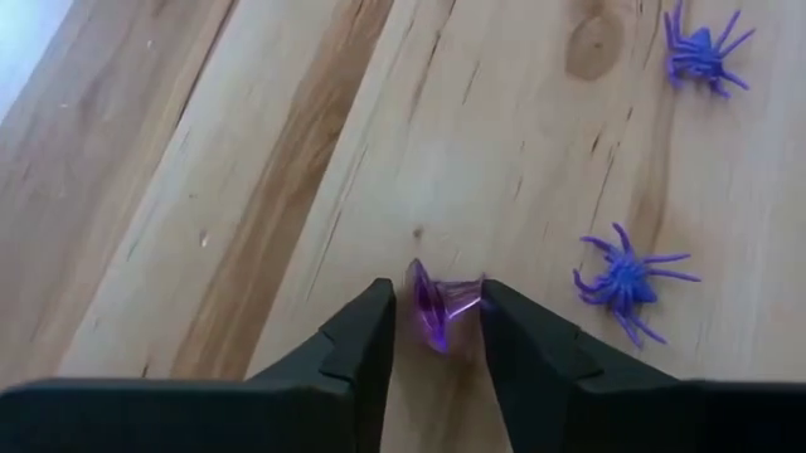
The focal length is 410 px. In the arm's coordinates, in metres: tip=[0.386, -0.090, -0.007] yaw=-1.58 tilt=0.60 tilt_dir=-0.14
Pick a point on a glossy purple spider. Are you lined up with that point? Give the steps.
Glossy purple spider: pixel (433, 303)
Spot straight below the gripper: (443, 300)
Offset right in the picture ≈ -0.003 m
Offset up in the picture ≈ 0.000 m
Picture right, in the arm's axes = (cos(yaw), sin(yaw)) = (cos(-1.58), sin(-1.58)) = (-0.009, -1.000)
Picture up, in the arm's axes = (-sin(yaw), cos(yaw)) = (1.000, -0.009)
Move = offset right × picture right + offset up × picture up = -0.003 × (-0.009, -1.000) + 0.000 × (1.000, -0.009) = (0.000, 0.003) m
Target = tip + move = (0.386, -0.090) + (0.000, 0.003) = (0.386, -0.087) m
Length of the move = √(0.000² + 0.003²) = 0.003 m
Lined up (within 0.02 m)? 0.003 < 0.02, so yes
